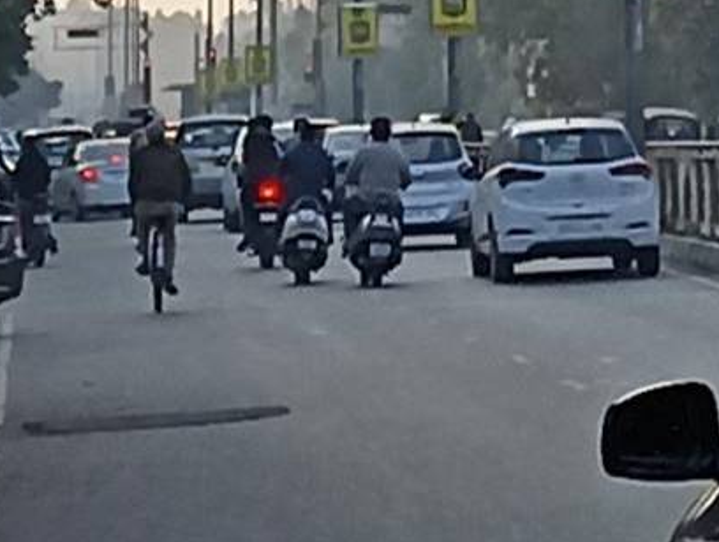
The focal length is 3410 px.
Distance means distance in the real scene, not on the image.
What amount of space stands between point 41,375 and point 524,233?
10.7 metres

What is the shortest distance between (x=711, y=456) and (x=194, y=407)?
1602cm

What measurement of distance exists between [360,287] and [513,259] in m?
1.64

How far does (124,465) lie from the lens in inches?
725

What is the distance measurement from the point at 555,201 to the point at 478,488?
18.6 m

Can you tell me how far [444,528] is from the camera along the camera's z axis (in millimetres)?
15022

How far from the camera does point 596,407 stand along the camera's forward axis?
67.6 ft

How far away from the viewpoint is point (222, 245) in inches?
1945

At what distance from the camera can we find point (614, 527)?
14739mm

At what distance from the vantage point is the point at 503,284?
3518cm

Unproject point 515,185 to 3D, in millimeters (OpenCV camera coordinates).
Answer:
(1610, -882, 35140)

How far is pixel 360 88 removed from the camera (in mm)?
76926

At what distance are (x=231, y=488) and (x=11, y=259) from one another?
1110cm

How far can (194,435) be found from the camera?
783 inches

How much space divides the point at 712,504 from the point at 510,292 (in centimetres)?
2763

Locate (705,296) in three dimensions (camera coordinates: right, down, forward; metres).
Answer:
(3.25, 0.24, 31.91)

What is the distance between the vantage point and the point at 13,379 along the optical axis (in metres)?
25.0

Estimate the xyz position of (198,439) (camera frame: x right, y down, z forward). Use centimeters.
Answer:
(-93, 97, 1968)
